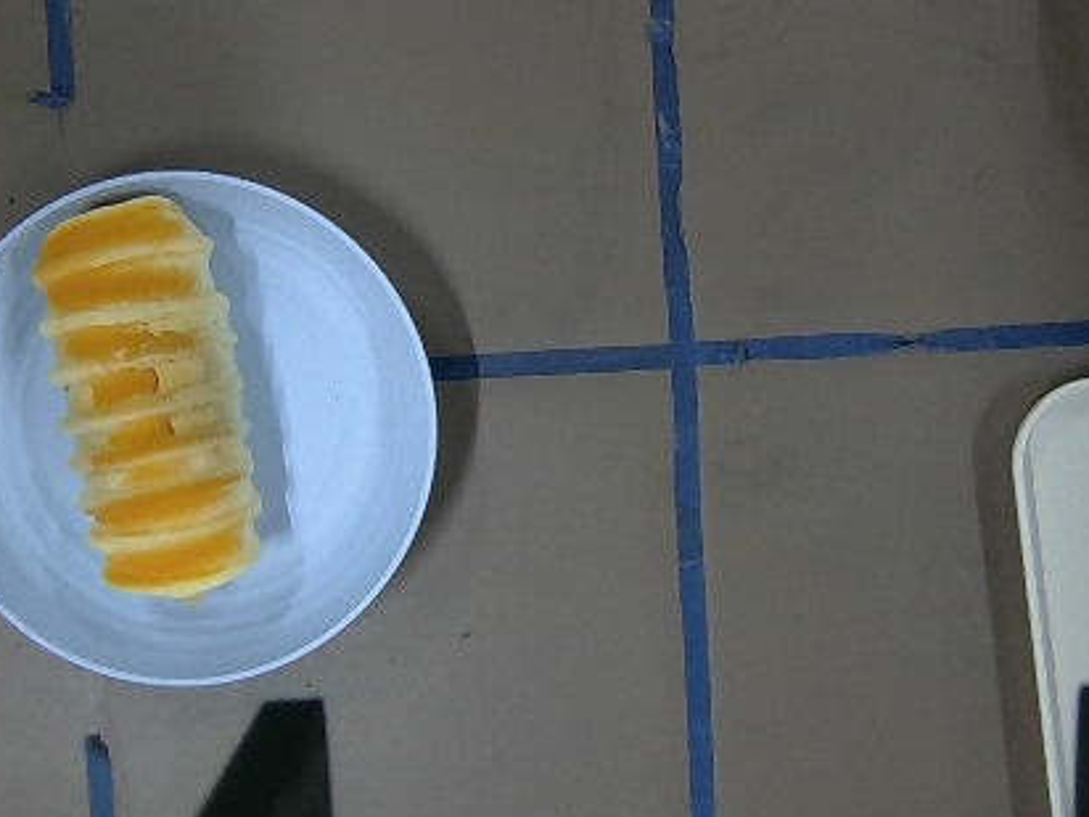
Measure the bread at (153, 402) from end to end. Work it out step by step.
Actual span ≈ 15.0 cm
Edges: (111, 205), (195, 593)
Apparent span = √((195 - 111)² + (593 - 205)²) = 397 px
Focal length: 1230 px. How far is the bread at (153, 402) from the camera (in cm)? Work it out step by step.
Depth = focal length × actual span / apparent span = 1230 × 15.0 / 397 = 46.5 cm
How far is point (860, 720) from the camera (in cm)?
50.1
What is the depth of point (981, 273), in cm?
49.7
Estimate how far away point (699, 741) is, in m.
0.502
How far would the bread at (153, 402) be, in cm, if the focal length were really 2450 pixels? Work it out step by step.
Depth = focal length × actual span / apparent span = 2450 × 15.0 / 397 = 92.6 cm
